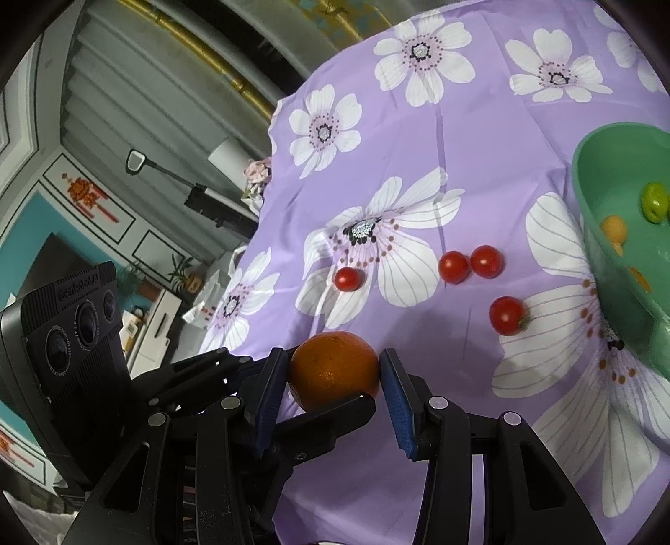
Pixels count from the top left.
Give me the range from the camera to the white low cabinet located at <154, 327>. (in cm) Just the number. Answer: 172.2
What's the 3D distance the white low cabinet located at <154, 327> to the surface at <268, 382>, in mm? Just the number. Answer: 2193
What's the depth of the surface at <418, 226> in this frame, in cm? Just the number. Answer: 25.0
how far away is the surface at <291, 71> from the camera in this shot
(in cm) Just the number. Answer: 79.0
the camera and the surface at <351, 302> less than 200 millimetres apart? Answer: no
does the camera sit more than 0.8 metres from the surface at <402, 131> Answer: no
